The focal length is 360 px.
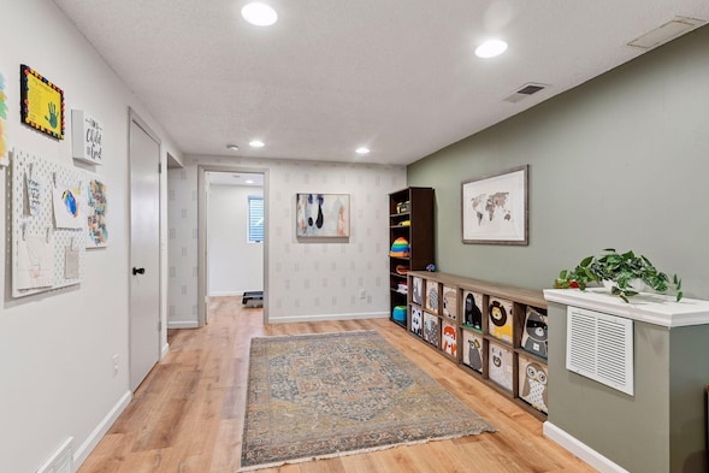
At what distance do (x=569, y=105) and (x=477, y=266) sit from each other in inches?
68.4

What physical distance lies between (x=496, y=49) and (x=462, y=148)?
2.01 m

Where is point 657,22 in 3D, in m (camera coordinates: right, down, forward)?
(1.54, -1.09, 1.89)

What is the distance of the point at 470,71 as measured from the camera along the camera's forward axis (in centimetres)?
245

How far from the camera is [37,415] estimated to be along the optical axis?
1483mm

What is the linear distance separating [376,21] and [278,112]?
60.2 inches

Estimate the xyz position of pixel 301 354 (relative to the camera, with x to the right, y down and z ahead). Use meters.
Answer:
(-0.54, 1.21, 3.61)

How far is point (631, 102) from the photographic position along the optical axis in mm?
2289

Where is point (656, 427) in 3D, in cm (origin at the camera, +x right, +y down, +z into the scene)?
(135, 86, 162)

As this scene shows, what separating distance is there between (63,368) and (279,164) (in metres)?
3.76

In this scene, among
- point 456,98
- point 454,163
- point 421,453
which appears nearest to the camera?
point 421,453

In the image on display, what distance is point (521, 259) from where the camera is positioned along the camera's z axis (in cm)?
320

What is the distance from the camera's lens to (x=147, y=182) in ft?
9.98

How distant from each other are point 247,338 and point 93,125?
2.91 metres

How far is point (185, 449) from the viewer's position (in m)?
1.99

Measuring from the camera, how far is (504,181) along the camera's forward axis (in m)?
3.41

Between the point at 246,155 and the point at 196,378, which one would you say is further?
the point at 246,155

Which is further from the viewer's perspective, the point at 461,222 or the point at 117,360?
the point at 461,222

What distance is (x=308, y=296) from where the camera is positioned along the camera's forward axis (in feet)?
16.8

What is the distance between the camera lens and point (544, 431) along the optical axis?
2204 millimetres

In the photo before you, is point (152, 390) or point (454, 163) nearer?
point (152, 390)

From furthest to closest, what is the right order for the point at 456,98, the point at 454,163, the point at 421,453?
1. the point at 454,163
2. the point at 456,98
3. the point at 421,453

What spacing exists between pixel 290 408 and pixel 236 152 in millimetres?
3366
